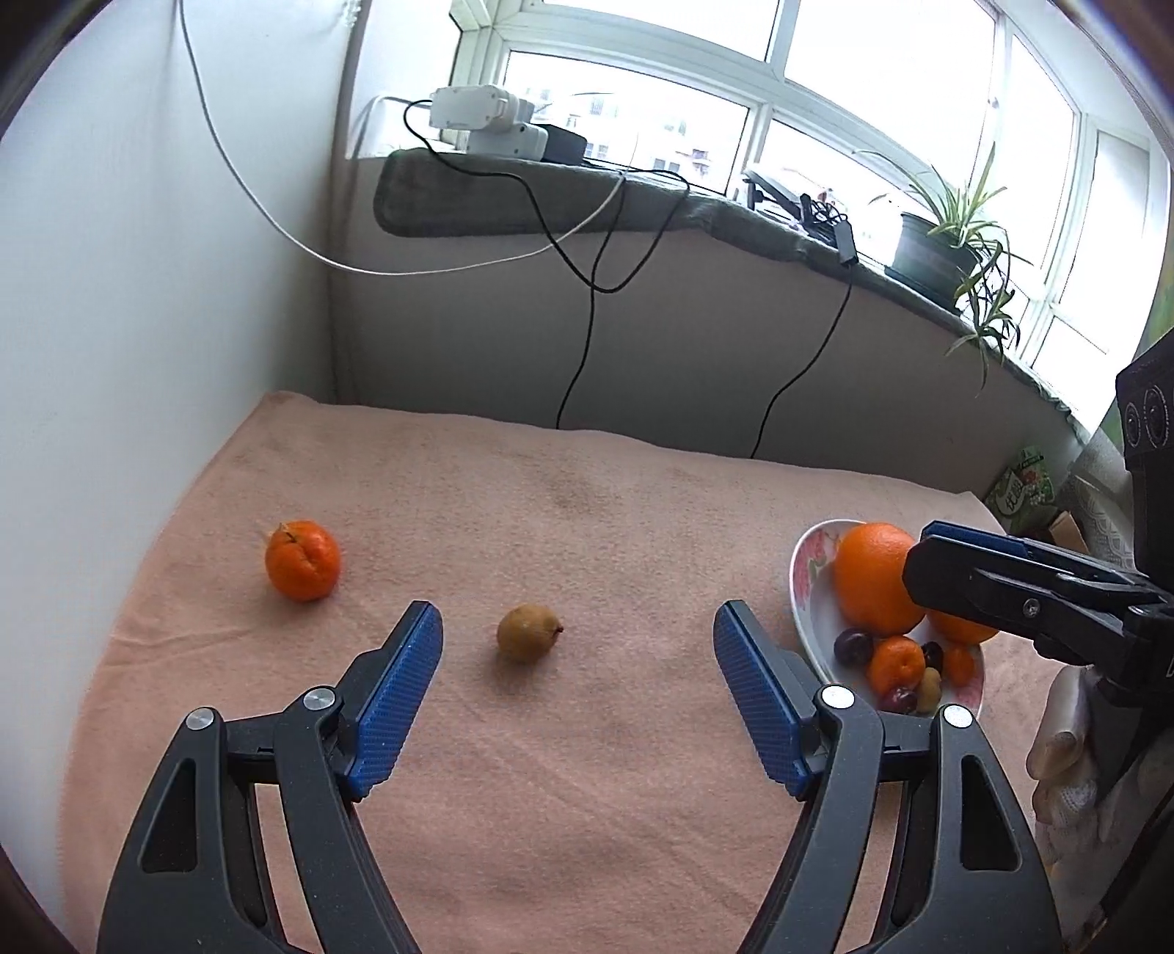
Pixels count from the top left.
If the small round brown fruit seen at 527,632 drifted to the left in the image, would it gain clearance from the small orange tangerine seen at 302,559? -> no
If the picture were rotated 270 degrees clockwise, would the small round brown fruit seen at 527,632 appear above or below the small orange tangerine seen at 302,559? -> above
